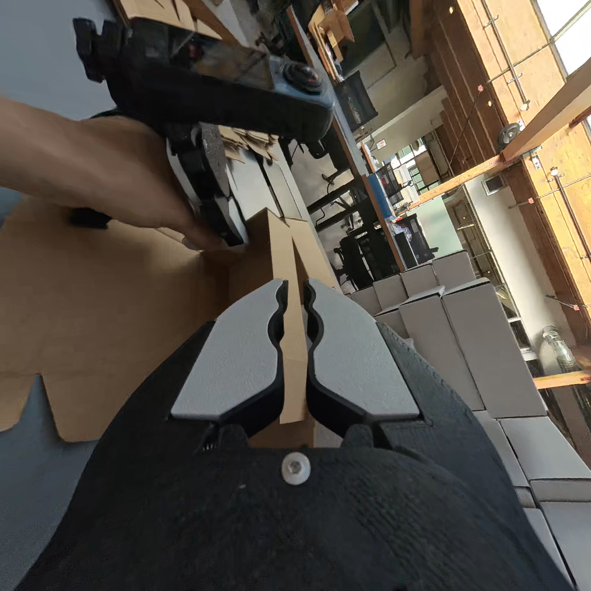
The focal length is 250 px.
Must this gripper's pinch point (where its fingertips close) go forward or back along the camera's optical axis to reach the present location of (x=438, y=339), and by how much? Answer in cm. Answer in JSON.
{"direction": "forward", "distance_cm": 17.7}

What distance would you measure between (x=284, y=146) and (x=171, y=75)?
263.7 centimetres

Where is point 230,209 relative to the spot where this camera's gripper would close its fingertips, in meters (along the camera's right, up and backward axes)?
(-0.054, 0.063, -0.058)

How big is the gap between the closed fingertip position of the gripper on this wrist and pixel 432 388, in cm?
9.1

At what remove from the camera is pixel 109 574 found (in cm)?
3.8

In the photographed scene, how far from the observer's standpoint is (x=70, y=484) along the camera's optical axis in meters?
0.14

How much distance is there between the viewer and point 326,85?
0.15m

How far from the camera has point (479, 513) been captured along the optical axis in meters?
0.04

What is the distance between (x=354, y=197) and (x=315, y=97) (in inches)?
105.95

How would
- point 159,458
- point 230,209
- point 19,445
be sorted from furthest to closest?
point 230,209 > point 19,445 > point 159,458

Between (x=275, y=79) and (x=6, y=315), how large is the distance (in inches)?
8.05

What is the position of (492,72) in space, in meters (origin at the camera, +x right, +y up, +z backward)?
(3.830, 4.332, -4.817)

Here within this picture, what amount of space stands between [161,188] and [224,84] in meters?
0.07

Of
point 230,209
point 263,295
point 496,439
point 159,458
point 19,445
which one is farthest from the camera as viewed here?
point 496,439

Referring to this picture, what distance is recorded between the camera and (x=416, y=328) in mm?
335

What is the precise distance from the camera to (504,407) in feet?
0.94

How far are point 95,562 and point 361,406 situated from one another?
5.7cm

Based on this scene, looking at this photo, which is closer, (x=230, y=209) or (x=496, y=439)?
(x=230, y=209)

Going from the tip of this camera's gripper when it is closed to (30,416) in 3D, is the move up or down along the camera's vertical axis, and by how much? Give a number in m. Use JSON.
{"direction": "down", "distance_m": 0.076}

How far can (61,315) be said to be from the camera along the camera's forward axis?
16.6 cm

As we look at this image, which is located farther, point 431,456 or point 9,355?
point 9,355

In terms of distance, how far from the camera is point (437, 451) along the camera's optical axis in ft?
0.18

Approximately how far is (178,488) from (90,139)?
0.558ft

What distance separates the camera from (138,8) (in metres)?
0.33

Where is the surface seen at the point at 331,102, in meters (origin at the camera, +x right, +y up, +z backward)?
(0.021, 0.114, -0.146)

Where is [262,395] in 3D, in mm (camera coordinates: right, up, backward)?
(-9, -28, -68)

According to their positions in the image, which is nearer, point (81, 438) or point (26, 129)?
point (26, 129)
